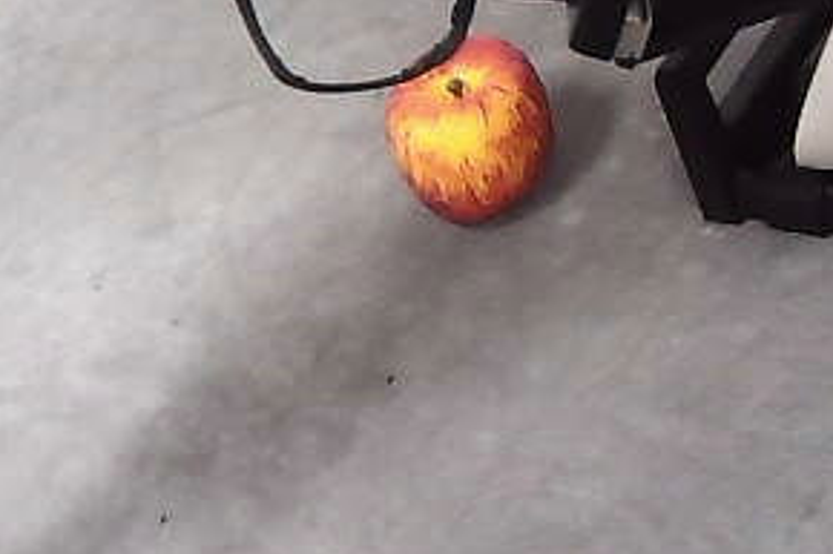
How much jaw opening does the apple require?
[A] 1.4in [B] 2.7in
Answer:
B
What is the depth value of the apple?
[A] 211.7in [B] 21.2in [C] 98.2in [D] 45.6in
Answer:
B
